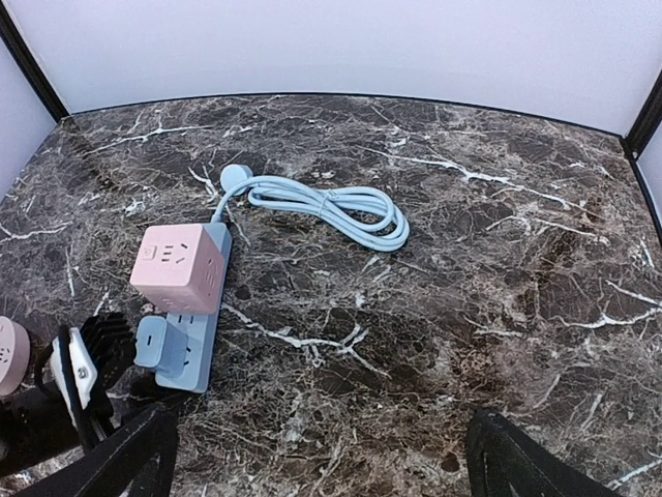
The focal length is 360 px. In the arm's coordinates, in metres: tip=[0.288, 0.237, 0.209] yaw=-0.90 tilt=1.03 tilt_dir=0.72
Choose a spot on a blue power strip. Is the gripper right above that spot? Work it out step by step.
Blue power strip: pixel (176, 342)
Going straight down, the gripper lands at: (347, 446)
Error right in the picture ≈ -0.138 m
Error up in the picture ≈ 0.077 m
Picture right, in the arm's axes = (cos(yaw), sin(yaw)) = (cos(-0.90), sin(-0.90)) = (0.622, -0.783)
Picture up, in the arm's axes = (-sin(yaw), cos(yaw)) = (0.783, 0.622)
Move = error right × picture right + error up × picture up = -0.138 × (0.622, -0.783) + 0.077 × (0.783, 0.622) = (-0.026, 0.156) m
New position = tip + move = (0.288, 0.237) + (-0.026, 0.156) = (0.262, 0.393) m
Length of the move = √((-0.026)² + 0.156²) = 0.158 m
Lined up (within 0.02 m)? 0.158 ≥ 0.02, so no
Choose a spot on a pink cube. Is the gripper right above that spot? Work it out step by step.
Pink cube: pixel (178, 268)
Going straight down, the gripper lands at: (347, 446)
Error right in the picture ≈ -0.126 m
Error up in the picture ≈ 0.126 m
Picture right, in the arm's axes = (cos(yaw), sin(yaw)) = (cos(-0.90), sin(-0.90)) = (0.622, -0.783)
Picture up, in the arm's axes = (-sin(yaw), cos(yaw)) = (0.783, 0.622)
Move = error right × picture right + error up × picture up = -0.126 × (0.622, -0.783) + 0.126 × (0.783, 0.622) = (0.020, 0.177) m
New position = tip + move = (0.288, 0.237) + (0.020, 0.177) = (0.308, 0.414) m
Length of the move = √(0.020² + 0.177²) = 0.178 m
Lined up (within 0.02 m)? 0.178 ≥ 0.02, so no
